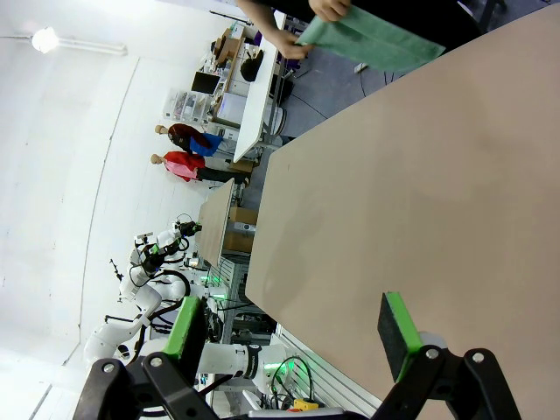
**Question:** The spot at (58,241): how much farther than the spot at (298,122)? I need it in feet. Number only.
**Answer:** 2.5

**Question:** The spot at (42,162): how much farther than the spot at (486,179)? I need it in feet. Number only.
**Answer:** 12.0

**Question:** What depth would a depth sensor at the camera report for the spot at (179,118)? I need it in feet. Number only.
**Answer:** 15.5

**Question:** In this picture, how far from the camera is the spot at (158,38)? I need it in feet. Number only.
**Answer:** 13.5

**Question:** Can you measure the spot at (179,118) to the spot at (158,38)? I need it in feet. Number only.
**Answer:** 4.5

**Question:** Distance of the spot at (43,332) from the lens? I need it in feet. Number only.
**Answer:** 13.4

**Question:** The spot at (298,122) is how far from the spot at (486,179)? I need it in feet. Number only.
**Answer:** 10.6

